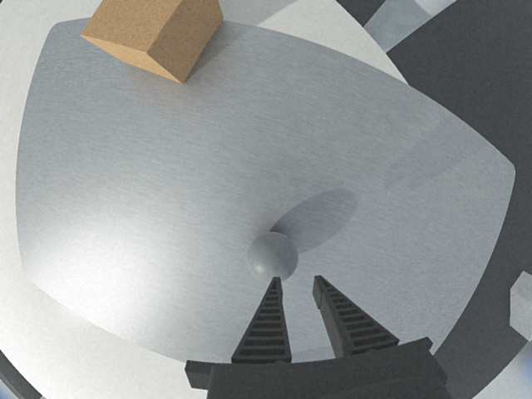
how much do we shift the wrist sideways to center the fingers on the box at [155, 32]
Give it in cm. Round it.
Left 8cm.

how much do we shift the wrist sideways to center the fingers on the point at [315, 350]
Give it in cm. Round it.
Right 4cm.

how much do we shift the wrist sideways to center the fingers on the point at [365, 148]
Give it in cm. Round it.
Right 7cm.

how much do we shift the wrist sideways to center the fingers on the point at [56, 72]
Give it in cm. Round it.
Left 25cm.

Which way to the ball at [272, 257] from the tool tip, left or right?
Left.

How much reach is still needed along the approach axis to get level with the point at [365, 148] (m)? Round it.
0.06m.

